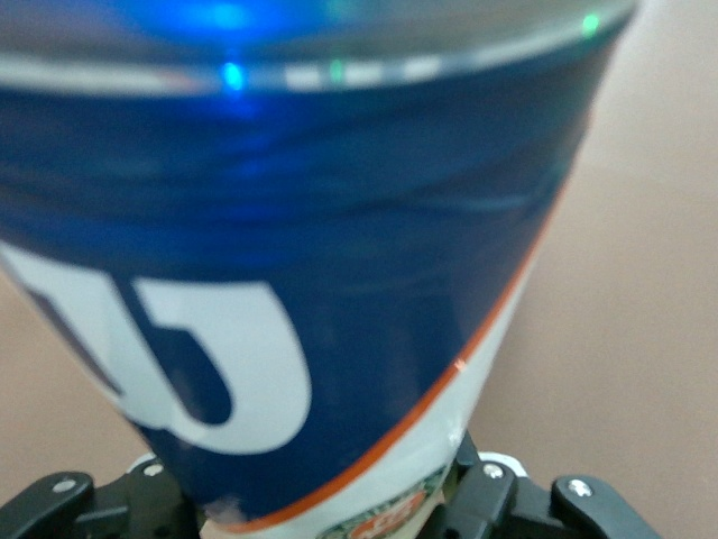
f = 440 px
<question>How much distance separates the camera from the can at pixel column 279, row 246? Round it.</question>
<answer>13 centimetres</answer>
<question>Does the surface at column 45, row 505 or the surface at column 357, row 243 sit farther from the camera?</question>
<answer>the surface at column 357, row 243</answer>
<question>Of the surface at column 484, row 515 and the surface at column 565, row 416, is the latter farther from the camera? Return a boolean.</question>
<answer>true</answer>
